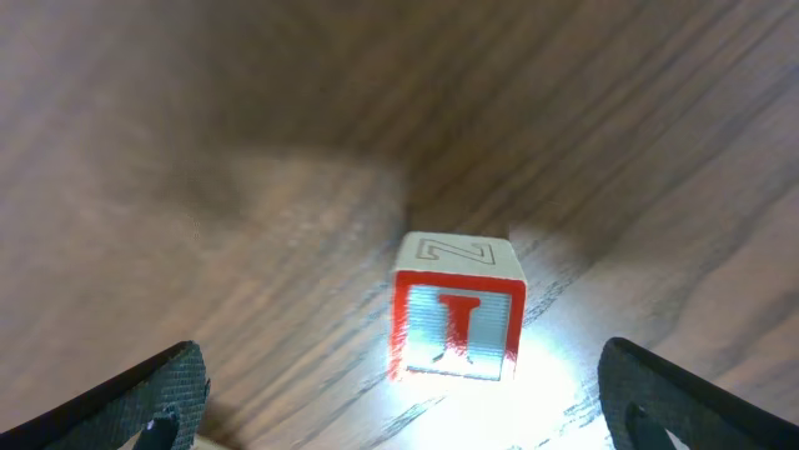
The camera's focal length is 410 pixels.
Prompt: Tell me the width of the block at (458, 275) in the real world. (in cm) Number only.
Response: 2.9

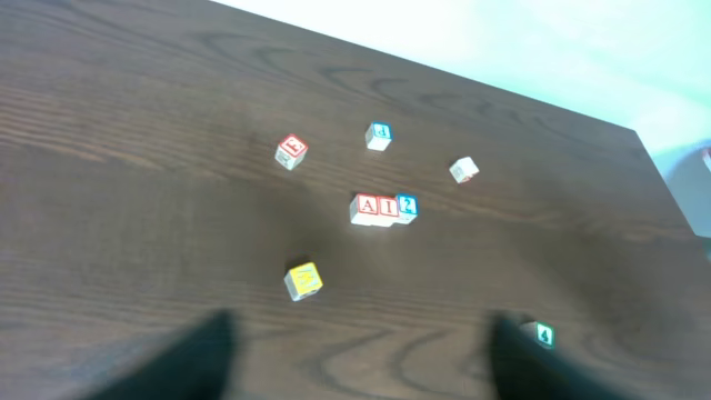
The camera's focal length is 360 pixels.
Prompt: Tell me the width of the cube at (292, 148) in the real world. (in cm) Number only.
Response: 4.2

